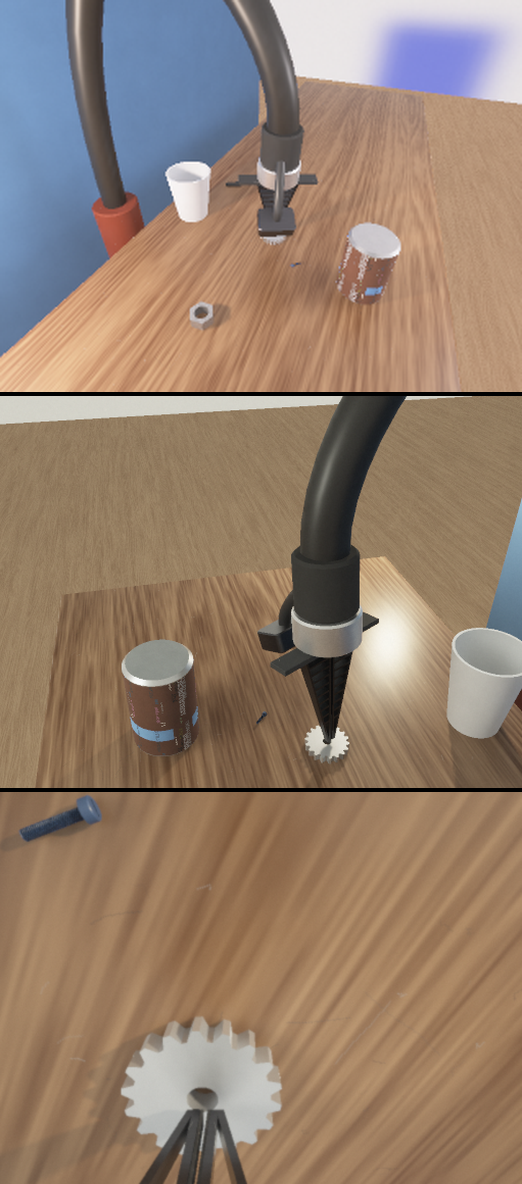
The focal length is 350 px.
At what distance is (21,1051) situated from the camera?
0.107 m

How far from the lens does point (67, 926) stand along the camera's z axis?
9.2cm

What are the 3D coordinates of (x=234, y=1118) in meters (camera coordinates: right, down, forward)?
(-0.008, 0.041, 0.112)

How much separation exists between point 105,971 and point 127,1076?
1.37 inches

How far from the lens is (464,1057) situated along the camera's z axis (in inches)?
4.58

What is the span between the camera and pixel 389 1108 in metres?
0.124

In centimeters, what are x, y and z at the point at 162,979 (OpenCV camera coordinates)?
(-2.9, -0.2, 9.9)

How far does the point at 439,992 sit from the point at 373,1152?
67 millimetres

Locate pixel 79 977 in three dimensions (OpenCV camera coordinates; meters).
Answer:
(-0.052, -0.003, 0.098)

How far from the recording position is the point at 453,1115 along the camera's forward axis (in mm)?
127

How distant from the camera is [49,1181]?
0.132 m

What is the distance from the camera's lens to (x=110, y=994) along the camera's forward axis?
100 millimetres

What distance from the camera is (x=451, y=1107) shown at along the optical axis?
12.5cm

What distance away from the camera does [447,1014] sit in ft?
0.358
